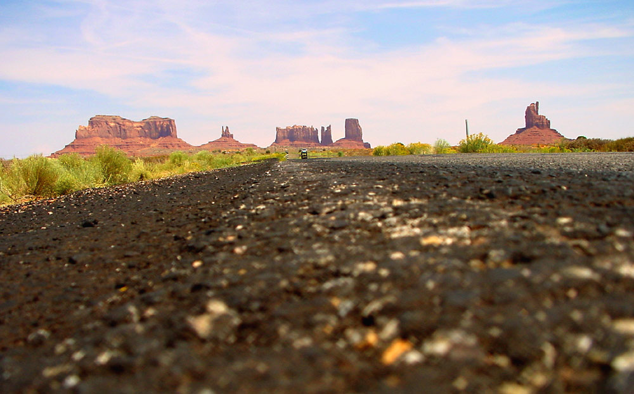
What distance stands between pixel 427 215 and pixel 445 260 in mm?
874

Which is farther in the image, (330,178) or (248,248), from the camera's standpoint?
(330,178)

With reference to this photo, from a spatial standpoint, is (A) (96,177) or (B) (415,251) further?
(A) (96,177)

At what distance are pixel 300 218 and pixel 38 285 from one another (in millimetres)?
1912

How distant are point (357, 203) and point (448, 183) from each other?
1307 mm

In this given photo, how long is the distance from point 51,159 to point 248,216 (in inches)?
529

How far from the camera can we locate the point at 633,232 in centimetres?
170

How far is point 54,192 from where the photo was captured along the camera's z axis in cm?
1266

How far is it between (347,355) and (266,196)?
3401mm

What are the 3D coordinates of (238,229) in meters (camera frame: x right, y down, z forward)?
(-0.54, 0.23, 2.85)

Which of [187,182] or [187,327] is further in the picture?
[187,182]

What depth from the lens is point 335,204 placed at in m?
3.17

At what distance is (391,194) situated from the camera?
3418 mm

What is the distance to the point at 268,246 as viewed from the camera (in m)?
2.26

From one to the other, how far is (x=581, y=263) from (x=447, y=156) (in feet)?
60.2

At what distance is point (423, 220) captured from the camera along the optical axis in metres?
2.34

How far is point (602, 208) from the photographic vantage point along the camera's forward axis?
223 cm

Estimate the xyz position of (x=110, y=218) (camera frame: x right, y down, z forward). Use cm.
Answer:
(-305, 31, 609)

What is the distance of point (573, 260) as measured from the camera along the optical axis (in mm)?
1447

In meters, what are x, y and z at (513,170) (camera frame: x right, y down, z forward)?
(2.64, -0.36, 5.53)

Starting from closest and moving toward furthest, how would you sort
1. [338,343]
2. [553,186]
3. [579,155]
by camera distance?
[338,343]
[553,186]
[579,155]

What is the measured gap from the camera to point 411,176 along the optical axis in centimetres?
513

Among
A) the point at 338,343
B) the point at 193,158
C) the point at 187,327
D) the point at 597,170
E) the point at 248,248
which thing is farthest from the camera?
the point at 193,158
